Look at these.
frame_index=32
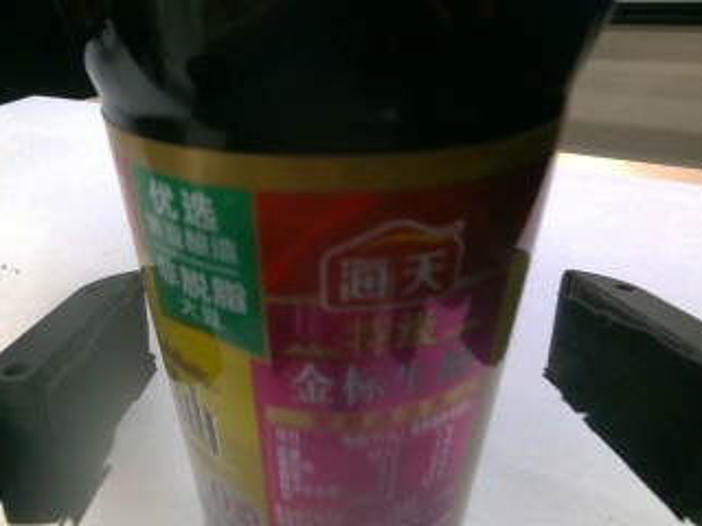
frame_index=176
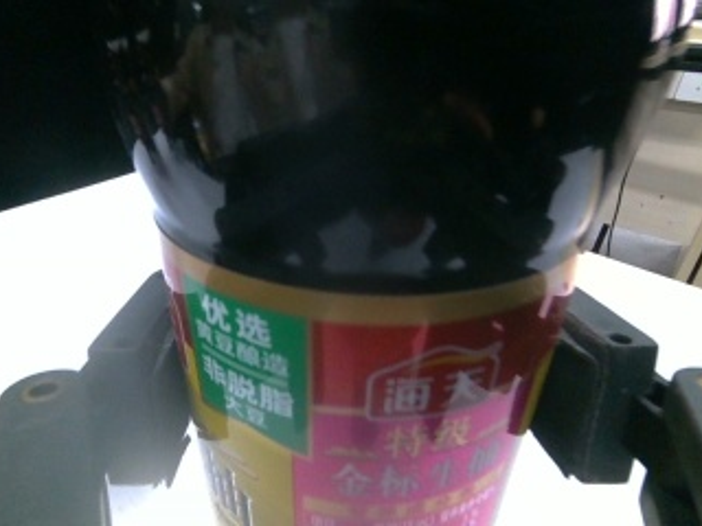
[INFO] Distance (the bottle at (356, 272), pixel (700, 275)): 1.547m
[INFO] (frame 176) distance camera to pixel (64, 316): 0.282m
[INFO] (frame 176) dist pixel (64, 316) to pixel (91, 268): 0.055m
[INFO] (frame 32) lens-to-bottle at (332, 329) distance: 0.044m
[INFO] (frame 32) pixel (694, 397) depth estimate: 0.069m
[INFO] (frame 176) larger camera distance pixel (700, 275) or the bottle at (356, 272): pixel (700, 275)
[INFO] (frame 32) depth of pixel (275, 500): 0.060m
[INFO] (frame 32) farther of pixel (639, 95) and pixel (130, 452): pixel (639, 95)
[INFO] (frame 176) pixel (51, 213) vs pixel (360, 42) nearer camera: pixel (360, 42)
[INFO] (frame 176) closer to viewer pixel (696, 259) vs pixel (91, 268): pixel (91, 268)
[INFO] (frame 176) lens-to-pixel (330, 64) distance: 0.039m
